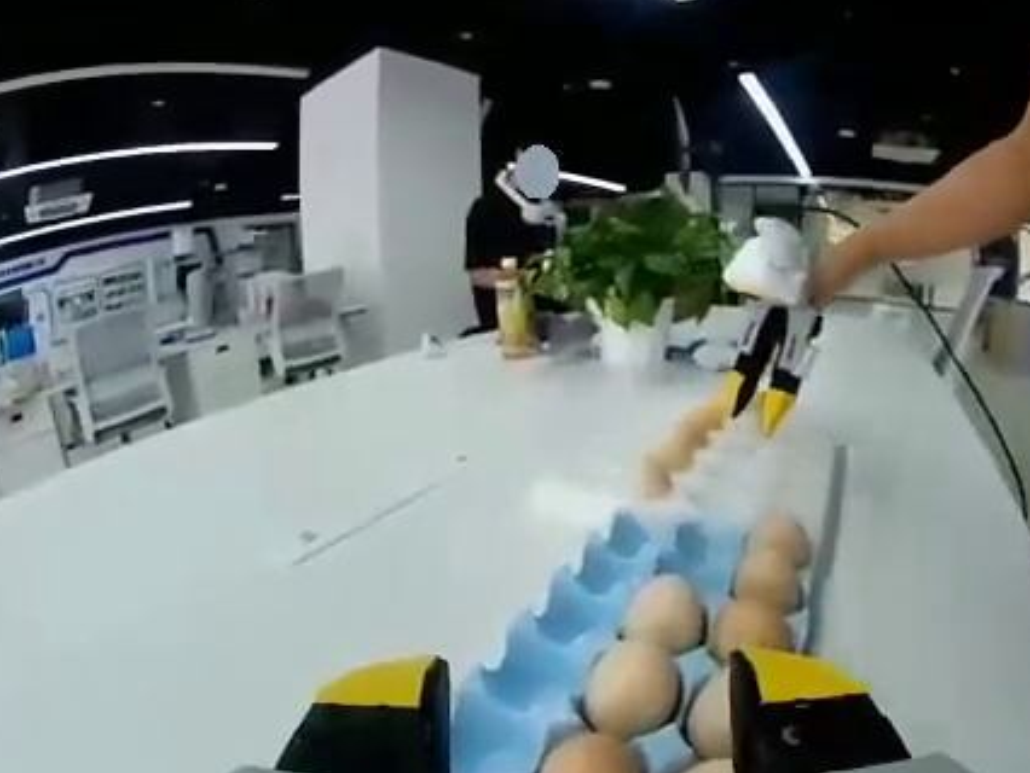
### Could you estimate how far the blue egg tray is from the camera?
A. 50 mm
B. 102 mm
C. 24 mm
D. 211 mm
D.

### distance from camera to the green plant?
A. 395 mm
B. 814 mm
B.

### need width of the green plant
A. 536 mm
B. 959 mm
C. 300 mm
C.

